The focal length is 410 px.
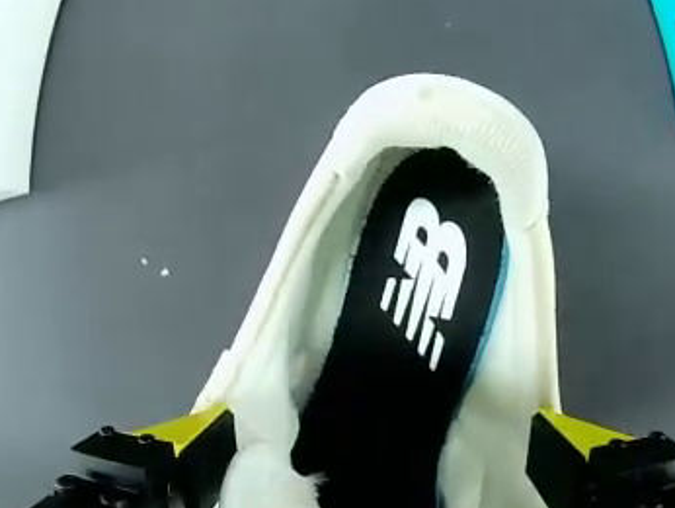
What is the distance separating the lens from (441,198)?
141mm

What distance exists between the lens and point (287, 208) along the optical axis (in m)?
0.20

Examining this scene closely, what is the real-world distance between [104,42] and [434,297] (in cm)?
25.3

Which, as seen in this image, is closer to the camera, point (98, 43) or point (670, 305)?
point (670, 305)

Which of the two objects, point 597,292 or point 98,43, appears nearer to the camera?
point 597,292

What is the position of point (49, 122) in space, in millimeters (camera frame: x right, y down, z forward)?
(-196, -89, 219)

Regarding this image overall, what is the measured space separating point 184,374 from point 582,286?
8.27 inches

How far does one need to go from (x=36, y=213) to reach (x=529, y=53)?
0.31m

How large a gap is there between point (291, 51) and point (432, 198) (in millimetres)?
116

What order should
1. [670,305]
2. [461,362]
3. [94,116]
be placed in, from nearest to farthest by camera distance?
1. [461,362]
2. [670,305]
3. [94,116]

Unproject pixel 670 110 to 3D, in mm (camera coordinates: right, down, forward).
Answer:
(186, -86, 168)

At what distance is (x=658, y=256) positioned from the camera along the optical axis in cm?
17.1

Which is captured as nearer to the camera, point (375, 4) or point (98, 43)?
point (375, 4)

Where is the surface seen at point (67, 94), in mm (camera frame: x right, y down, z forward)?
(-182, -105, 217)

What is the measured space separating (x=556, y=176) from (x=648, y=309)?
8.9 centimetres

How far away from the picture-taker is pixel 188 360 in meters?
0.20

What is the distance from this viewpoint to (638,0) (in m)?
0.17

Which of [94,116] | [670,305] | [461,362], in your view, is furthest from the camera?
[94,116]

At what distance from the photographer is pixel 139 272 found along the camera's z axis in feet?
0.68

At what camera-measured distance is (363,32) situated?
0.19m

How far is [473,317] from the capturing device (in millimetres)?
138

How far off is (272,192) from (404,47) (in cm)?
9.8

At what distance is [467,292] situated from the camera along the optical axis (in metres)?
0.14
